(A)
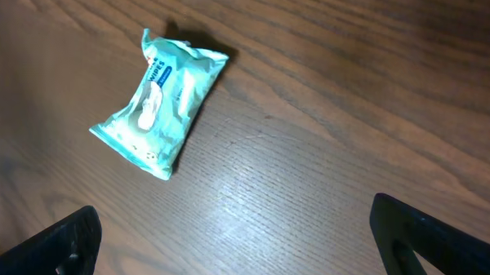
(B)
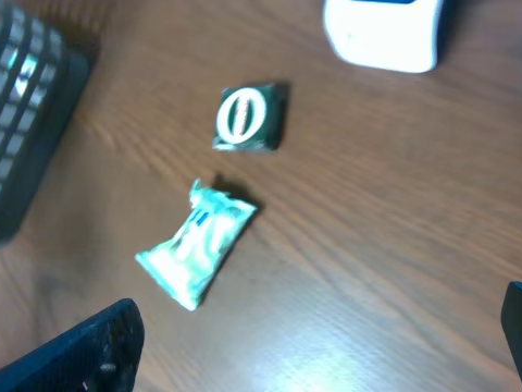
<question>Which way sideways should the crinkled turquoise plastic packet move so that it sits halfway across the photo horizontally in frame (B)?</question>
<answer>right</answer>
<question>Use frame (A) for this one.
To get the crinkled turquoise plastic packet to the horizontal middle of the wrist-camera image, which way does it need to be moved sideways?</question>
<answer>right</answer>
